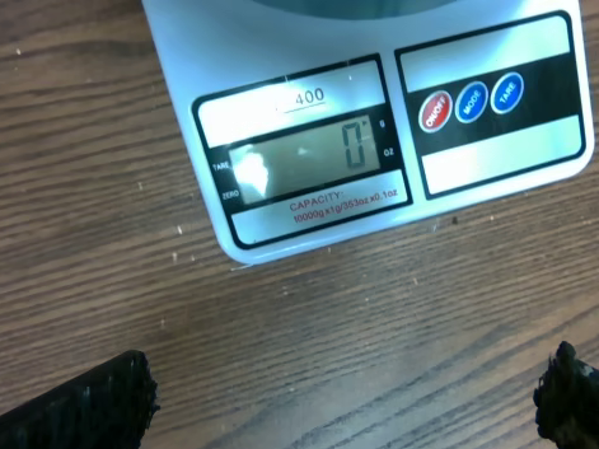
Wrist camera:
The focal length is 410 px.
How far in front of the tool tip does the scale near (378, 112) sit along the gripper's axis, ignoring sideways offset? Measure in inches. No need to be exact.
3

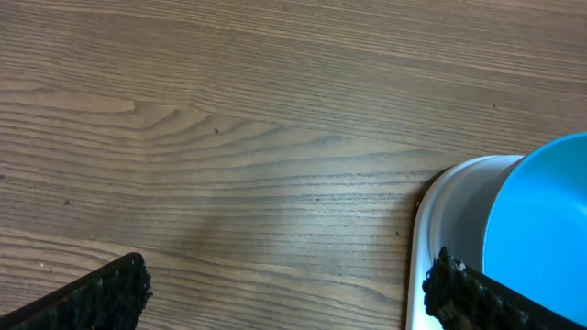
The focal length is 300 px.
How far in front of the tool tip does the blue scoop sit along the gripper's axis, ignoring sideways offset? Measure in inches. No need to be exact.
4

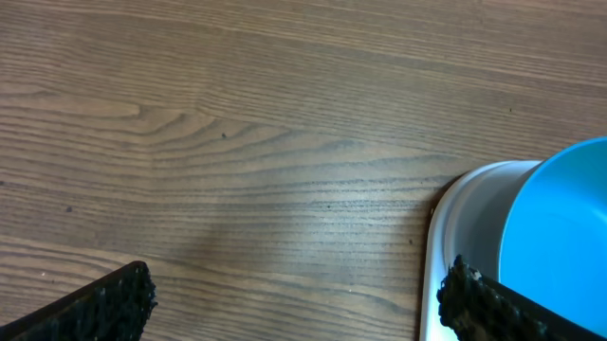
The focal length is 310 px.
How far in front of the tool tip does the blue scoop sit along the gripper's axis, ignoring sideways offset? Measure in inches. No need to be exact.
4

